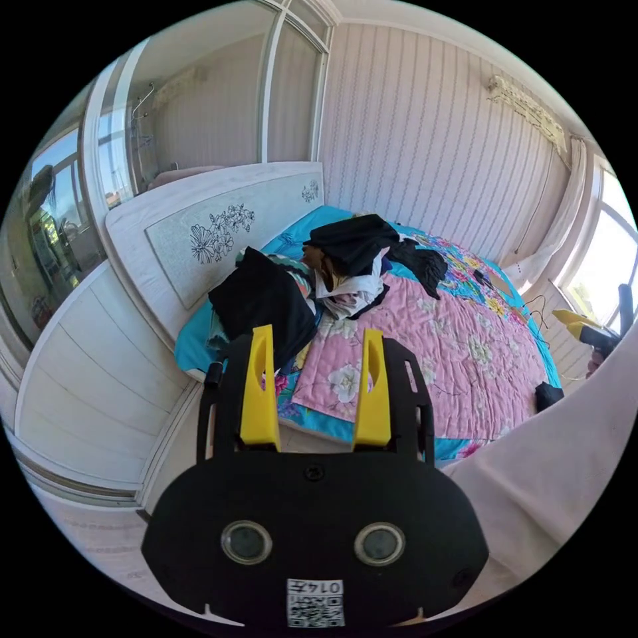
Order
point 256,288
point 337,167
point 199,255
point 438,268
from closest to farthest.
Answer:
point 256,288 < point 199,255 < point 438,268 < point 337,167

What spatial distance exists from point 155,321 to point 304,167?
1577mm

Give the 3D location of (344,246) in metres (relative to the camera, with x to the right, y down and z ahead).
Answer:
(0.073, -0.251, 0.558)

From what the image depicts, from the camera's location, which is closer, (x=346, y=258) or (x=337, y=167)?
(x=346, y=258)

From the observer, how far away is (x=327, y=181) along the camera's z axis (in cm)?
172.8

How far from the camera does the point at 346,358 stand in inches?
25.36

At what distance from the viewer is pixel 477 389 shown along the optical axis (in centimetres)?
61.5

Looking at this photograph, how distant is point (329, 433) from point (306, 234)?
1298 millimetres

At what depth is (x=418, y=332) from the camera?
766mm

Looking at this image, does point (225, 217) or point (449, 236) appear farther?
point (449, 236)

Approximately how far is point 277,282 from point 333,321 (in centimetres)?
31.9

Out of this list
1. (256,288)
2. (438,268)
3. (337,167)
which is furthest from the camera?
(337,167)

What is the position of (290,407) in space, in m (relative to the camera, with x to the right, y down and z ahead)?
(-0.101, 0.265, 0.574)

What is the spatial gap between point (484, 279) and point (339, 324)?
1528 millimetres

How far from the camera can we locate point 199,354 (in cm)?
64.0

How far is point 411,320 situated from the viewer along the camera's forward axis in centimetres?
80.6

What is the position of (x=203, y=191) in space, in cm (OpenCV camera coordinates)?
(-48.7, -55.3, 55.5)

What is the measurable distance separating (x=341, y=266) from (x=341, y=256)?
0.028 meters

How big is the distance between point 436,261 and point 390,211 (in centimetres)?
101.0

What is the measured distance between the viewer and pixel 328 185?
1763mm

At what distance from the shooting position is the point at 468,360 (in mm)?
709

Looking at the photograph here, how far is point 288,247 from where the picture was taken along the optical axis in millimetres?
1154
